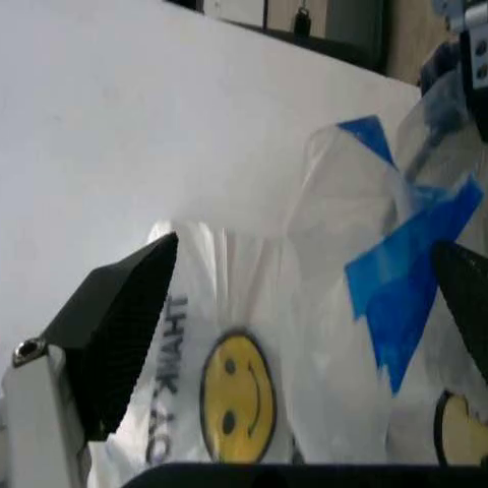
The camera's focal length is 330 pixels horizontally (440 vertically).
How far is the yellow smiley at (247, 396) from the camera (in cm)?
37.4
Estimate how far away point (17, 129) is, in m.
0.44
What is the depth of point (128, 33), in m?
0.55
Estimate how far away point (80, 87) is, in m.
0.49
